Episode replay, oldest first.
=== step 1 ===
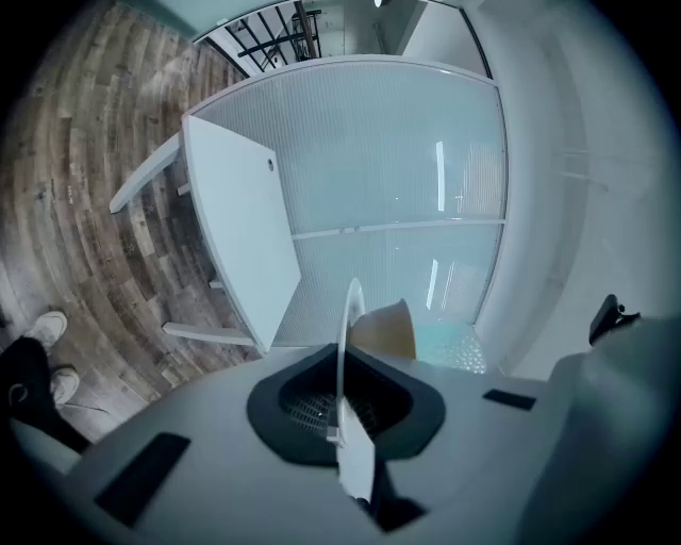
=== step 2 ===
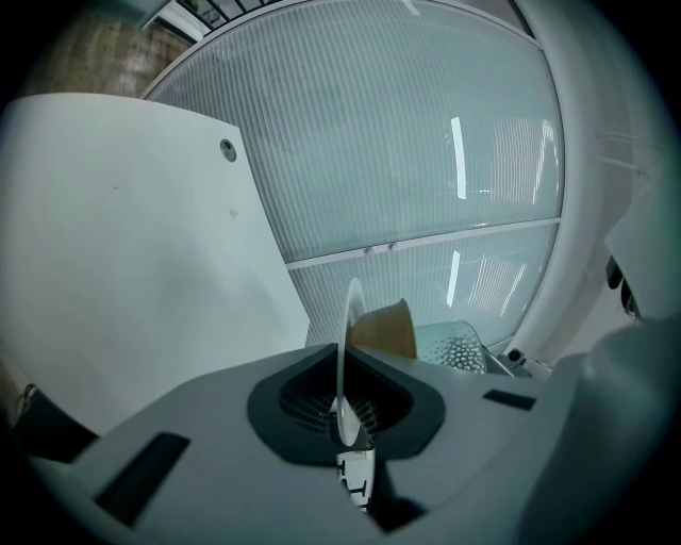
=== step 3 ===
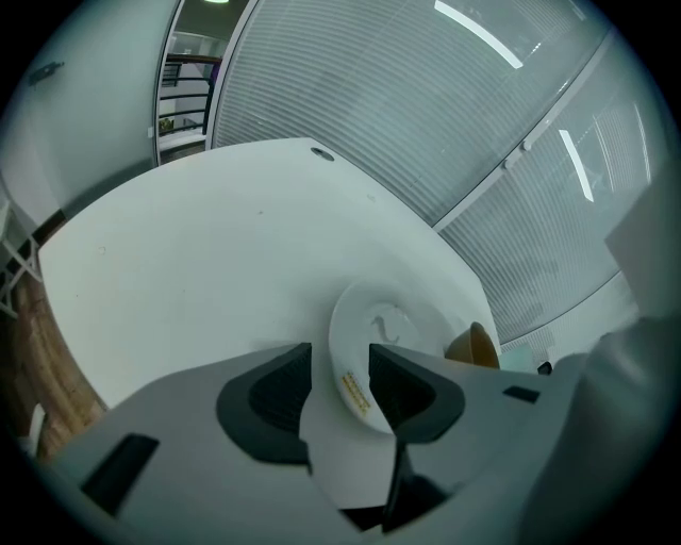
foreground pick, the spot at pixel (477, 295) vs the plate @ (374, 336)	The plate @ (374, 336)
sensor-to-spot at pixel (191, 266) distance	10.2 cm
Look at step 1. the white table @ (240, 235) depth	49.1 cm
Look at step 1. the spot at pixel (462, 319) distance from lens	143.3 cm
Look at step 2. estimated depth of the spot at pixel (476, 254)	65.6 cm
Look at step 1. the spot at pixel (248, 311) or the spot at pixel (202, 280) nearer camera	The spot at pixel (248, 311)
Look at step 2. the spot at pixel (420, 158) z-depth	48.2 cm
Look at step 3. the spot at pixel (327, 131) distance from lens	46.9 cm
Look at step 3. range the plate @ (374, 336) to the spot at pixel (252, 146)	37.7 cm
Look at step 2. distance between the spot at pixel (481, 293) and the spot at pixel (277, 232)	115.1 cm
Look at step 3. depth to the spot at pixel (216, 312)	9.8 cm
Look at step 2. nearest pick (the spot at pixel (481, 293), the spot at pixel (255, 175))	The spot at pixel (255, 175)
